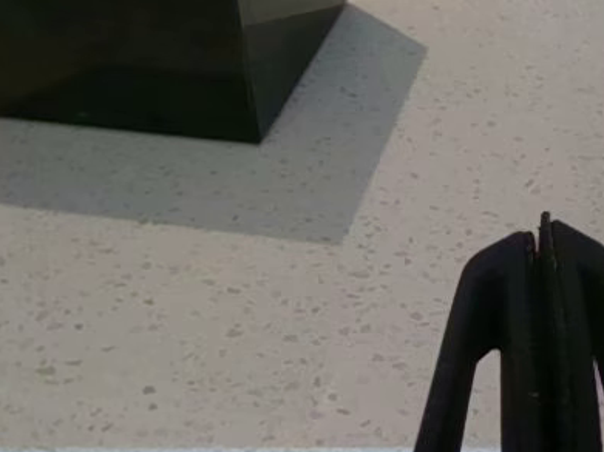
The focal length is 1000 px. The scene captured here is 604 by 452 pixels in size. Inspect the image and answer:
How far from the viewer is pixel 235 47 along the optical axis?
0.381 metres

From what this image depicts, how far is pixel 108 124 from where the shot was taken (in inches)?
16.80

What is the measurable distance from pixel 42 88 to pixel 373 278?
0.554 ft

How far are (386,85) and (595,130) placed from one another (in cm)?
9.3

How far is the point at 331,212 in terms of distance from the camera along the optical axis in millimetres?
370

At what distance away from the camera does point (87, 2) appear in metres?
0.389

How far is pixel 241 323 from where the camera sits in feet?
1.081

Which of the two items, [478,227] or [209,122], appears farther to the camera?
[209,122]

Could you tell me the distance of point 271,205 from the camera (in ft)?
1.237

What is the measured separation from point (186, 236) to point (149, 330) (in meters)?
0.047

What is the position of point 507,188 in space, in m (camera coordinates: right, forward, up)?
(0.078, 0.369, 0.014)

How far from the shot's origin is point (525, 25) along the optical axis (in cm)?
46.5

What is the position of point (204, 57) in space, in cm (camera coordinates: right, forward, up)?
(-3.4, 38.9, 6.2)

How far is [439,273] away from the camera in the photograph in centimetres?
33.7

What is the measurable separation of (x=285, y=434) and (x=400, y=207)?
11.0 centimetres

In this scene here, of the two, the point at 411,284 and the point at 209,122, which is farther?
the point at 209,122

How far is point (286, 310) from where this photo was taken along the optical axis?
0.332 meters

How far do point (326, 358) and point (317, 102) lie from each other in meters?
0.150

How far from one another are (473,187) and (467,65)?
90 millimetres

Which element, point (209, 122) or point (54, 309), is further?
point (209, 122)

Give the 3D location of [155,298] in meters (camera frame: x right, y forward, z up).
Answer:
(-0.047, 0.344, -0.024)
